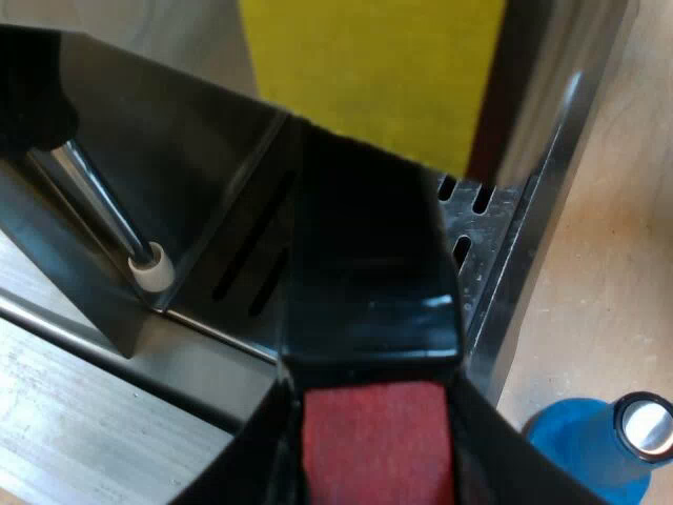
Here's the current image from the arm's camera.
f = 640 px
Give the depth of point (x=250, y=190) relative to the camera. Depth: 27cm.
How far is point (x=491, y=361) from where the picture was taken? About 24cm from the camera.
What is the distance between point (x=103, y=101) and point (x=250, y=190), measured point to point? It comes to 10cm.
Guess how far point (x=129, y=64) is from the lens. Looks like 18cm.
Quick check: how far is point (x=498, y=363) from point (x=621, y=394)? I'd say 8cm.
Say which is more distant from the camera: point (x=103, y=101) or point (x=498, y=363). point (x=498, y=363)
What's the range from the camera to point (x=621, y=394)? About 29cm.
